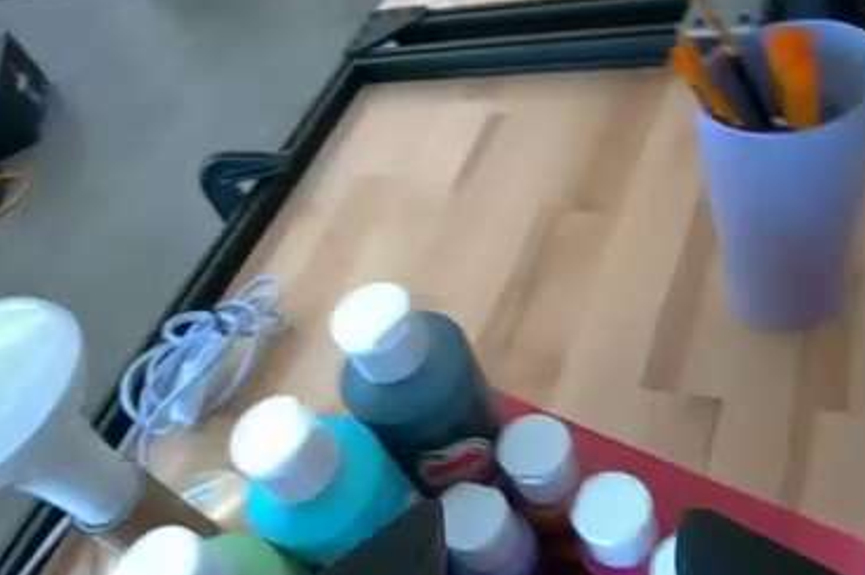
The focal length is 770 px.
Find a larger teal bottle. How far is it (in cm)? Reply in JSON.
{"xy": [331, 488], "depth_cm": 24.3}
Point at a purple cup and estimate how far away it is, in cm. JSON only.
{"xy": [786, 180], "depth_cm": 30.8}
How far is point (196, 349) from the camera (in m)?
0.480
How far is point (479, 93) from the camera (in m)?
0.602
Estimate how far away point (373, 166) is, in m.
0.588
